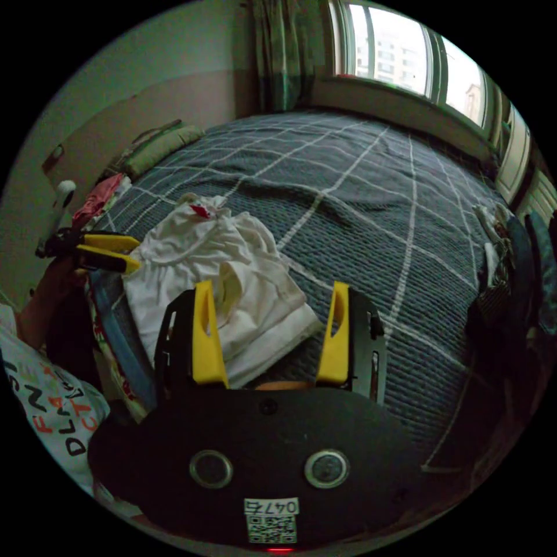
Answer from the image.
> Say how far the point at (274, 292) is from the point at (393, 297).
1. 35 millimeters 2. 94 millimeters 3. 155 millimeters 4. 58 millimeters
3
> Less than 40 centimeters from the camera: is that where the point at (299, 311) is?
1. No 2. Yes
2
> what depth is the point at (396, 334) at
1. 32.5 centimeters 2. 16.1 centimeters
2
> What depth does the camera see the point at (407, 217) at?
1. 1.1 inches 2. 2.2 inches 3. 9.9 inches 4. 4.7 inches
3
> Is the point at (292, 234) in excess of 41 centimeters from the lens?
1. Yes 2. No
2
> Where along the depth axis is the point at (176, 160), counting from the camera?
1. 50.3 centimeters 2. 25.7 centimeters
1
